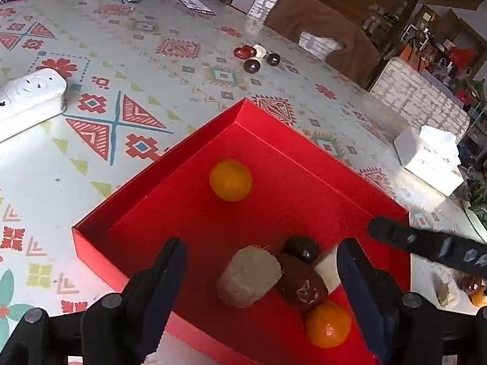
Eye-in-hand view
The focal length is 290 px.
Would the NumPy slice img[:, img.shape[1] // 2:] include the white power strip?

No

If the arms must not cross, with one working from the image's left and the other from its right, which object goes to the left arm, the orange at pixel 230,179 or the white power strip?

The white power strip

